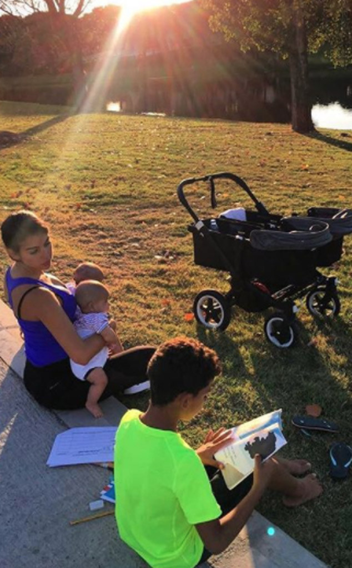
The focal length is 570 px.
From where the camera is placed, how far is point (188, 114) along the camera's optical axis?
77.7 ft

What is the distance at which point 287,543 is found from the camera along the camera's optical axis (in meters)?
2.56

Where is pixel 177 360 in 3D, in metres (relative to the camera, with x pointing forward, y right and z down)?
(2.05, 0.01, 0.28)

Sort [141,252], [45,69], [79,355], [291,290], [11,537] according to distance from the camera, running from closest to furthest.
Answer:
1. [11,537]
2. [79,355]
3. [291,290]
4. [141,252]
5. [45,69]

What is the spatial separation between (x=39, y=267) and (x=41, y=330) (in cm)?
38

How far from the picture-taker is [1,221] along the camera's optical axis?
7.90 meters

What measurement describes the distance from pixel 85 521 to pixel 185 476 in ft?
3.39

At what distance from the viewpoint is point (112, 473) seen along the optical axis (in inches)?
120

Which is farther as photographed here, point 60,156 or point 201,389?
point 60,156

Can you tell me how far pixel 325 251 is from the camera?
4.21m

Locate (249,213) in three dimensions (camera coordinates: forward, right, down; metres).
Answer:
(4.85, 0.62, -0.60)

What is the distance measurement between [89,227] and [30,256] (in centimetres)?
420

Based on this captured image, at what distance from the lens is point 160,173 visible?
34.6ft

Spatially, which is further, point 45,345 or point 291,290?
point 291,290

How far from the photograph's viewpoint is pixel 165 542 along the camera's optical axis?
215 centimetres

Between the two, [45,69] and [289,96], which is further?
[45,69]

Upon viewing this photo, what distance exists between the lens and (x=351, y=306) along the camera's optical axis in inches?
192

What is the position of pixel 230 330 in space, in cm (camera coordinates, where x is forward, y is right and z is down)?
(462, 44, 38)

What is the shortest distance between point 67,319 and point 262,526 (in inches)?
58.4

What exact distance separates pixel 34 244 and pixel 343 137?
43.6 ft

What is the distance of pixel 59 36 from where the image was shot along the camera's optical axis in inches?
1576

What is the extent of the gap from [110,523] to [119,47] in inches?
2445

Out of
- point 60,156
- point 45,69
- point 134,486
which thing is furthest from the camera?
point 45,69
